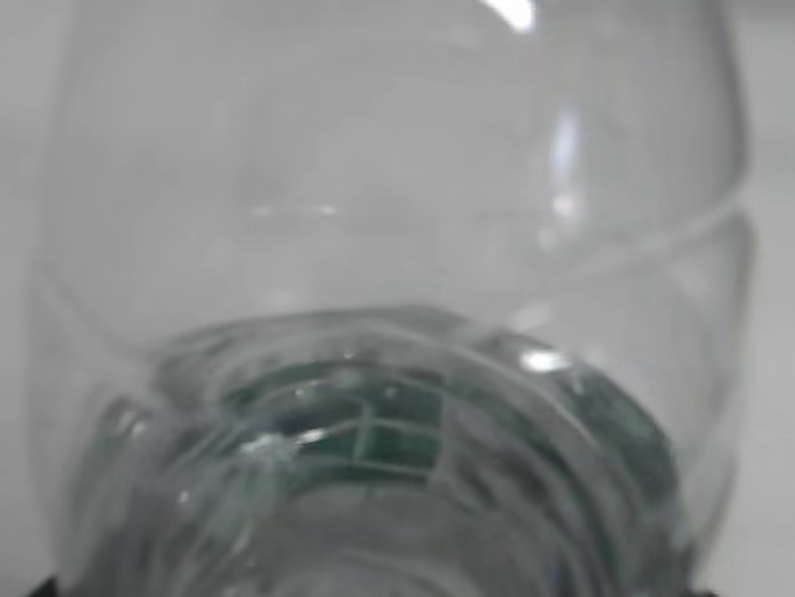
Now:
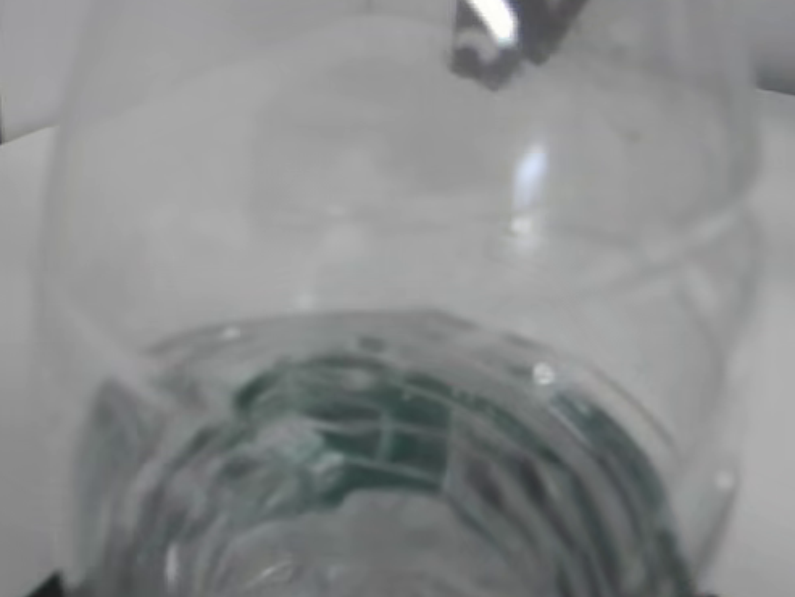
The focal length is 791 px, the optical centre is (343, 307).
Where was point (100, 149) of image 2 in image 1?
out of view
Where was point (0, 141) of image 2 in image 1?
out of view
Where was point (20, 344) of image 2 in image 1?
out of view
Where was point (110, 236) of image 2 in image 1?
out of view
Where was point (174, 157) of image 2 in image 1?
out of view
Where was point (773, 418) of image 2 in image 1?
[466, 259]
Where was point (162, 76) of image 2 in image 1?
out of view
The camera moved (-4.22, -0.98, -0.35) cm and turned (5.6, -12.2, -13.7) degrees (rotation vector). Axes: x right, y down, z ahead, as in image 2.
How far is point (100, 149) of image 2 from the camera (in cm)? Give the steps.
Match in image 1: out of view, so can't triangulate
Depth ≈ 35.2 cm
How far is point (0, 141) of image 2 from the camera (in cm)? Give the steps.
Match in image 1: out of view, so can't triangulate
Depth ≈ 39.6 cm
